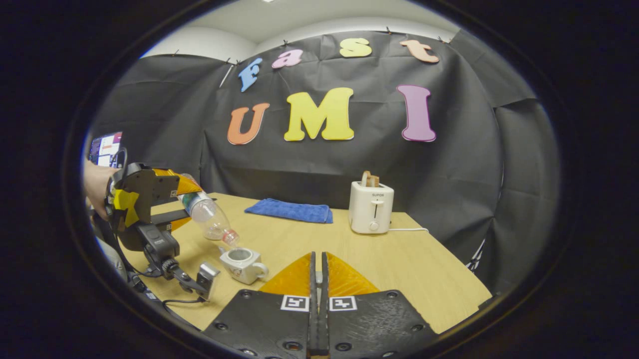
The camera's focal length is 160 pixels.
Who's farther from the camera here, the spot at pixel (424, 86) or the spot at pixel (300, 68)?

spot at pixel (300, 68)

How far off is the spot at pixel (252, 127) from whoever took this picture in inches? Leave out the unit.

33.2

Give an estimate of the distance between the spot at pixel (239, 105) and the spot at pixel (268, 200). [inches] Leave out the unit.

31.9

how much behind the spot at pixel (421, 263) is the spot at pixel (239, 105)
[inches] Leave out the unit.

24.5

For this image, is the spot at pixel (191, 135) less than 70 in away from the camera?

yes

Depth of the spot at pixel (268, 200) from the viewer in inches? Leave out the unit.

29.8

